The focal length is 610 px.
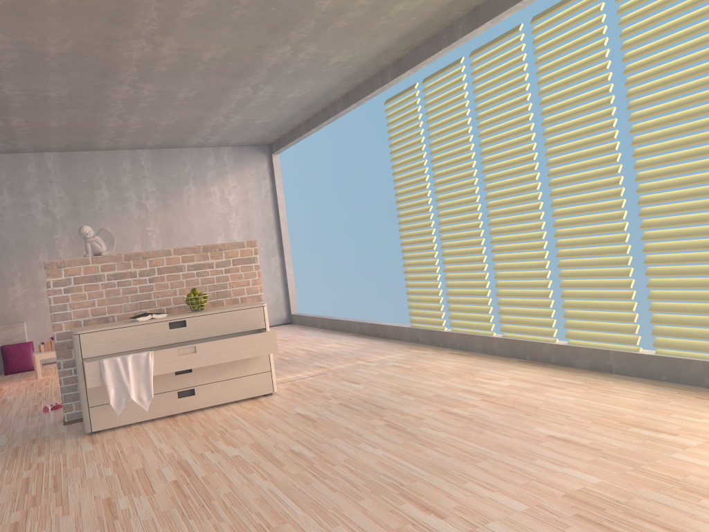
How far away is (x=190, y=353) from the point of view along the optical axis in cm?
365

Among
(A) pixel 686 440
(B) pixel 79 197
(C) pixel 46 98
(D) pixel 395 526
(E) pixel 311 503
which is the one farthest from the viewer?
(B) pixel 79 197

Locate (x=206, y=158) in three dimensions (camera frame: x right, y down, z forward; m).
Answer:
(-1.94, -1.41, 8.05)

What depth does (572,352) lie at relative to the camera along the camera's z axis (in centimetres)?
385

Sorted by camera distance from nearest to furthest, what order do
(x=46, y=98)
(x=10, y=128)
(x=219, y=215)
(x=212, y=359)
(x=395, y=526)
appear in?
(x=395, y=526)
(x=212, y=359)
(x=46, y=98)
(x=10, y=128)
(x=219, y=215)

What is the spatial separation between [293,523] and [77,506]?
39.2 inches

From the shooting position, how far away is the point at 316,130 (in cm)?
712

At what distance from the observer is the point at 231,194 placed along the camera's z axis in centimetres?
818

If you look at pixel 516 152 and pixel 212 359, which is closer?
pixel 212 359

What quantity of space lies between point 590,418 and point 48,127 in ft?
18.6

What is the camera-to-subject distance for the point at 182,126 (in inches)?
265

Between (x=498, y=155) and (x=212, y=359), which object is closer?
(x=212, y=359)

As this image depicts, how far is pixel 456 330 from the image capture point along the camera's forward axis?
5.01m

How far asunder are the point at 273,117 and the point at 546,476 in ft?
17.8

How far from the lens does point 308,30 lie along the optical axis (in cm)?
432

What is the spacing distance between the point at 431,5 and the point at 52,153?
5148 millimetres

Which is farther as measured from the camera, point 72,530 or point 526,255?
point 526,255

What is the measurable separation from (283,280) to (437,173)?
395 centimetres

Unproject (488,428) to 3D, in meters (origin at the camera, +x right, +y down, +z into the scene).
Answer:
(0.62, 0.75, 2.84)

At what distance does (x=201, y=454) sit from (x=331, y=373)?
5.67 ft

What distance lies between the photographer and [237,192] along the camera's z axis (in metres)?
8.22

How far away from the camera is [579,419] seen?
2.81 meters

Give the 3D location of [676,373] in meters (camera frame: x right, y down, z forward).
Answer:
(1.68, 0.56, 3.20)
